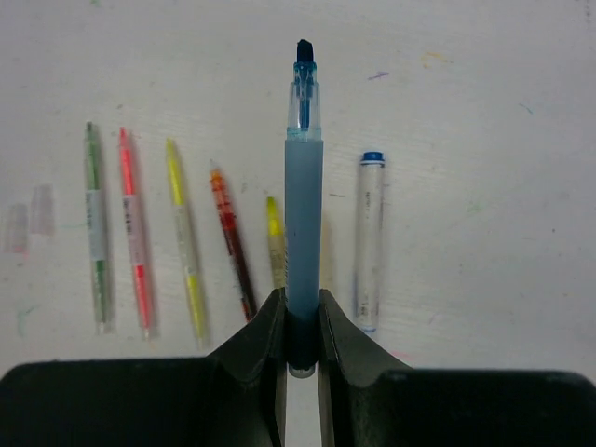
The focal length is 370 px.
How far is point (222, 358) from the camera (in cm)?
7.8
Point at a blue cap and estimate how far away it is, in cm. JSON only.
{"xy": [369, 157], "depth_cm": 23.5}
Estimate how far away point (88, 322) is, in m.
0.258
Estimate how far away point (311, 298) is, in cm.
11.3
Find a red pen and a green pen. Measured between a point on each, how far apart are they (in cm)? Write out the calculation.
Red pen: at (133, 219), depth ~ 24.4 cm
Green pen: at (94, 197), depth ~ 24.4 cm
Gap in the image plane ~ 3.1 cm
Depth gap = 24.4 - 24.4 = 0.0 cm
Straight-line distance = sqrt(gap in the image plane**2 + depth gap**2) = sqrt(3.1**2 + 0.0**2) = 3.1 cm
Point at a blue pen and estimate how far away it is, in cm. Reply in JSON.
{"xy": [303, 140], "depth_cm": 9.4}
